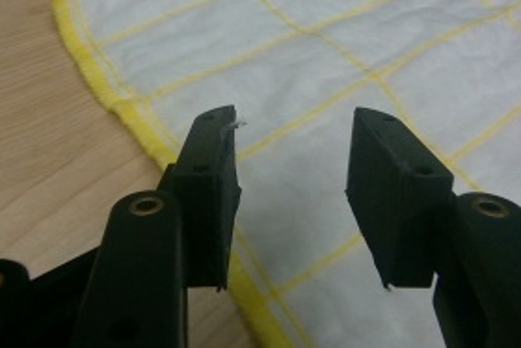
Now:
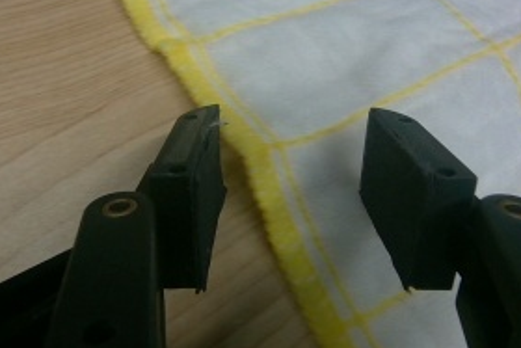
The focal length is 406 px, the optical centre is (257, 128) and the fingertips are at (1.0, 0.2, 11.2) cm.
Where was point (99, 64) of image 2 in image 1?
[68, 126]
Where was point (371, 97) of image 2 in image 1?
[278, 125]
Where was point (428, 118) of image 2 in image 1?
[324, 135]
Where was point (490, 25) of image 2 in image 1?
[372, 58]
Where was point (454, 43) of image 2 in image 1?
[342, 76]
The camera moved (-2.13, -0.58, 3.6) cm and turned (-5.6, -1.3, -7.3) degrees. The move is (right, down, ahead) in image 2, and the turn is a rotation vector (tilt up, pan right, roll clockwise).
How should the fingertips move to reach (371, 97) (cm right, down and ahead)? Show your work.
Same point in image 1: (278, 125)
Lens distortion: small
Corrected for the turn = (278, 125) rotated by (5.6, 1.3, 7.3) degrees = (290, 89)
Parallax in x = 290 - 371 = -81 px
Pixels from centre = 290 - 257 = 33 px
Depth = (focal length * move right - pixels from centre * move ahead) / parallax = (406 * (-2.13) - 33 * 3.6) / (-81) = (-864.78 - 118.8) / (-81) = -983.58 / (-81) = 12.1 cm
Right of the camera = (x - centre x) * depth / focal length = (371 - 257) * 12.1 / 406 = 3.4 cm
Down from the camera = (y - centre y) * depth / focal length = (97 - 128) * 12.1 / 406 = -0.9 cm
From the fingertips = (right, down, depth) - fingertips = (3.4, -0.9, 12.1) - (1.0, 0.2, 11.2) = (2.4, -1.1, 0.9) cm
Between the fingers? maybe
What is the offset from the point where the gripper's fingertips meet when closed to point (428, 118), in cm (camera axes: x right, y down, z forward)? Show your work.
Same point in image 1: (324, 135)
Lens distortion: small
Corrected for the turn = (324, 135) rotated by (5.6, 1.3, 7.3) degrees = (335, 104)
Parallax in x = 335 - 428 = -93 px
Pixels from centre = 335 - 257 = 78 px
Depth = (focal length * move right - pixels from centre * move ahead) / parallax = (406 * (-2.13) - 78 * 3.6) / (-93) = (-864.78 - 280.8) / (-93) = -1145.58 / (-93) = 12.3 cm
Right of the camera = (x - centre x) * depth / focal length = (428 - 257) * 12.3 / 406 = 5.2 cm
Down from the camera = (y - centre y) * depth / focal length = (118 - 128) * 12.3 / 406 = -0.3 cm
From the fingertips = (right, down, depth) - fingertips = (5.2, -0.3, 12.3) - (1.0, 0.2, 11.2) = (4.2, -0.5, 1.1) cm
Between the fingers? maybe
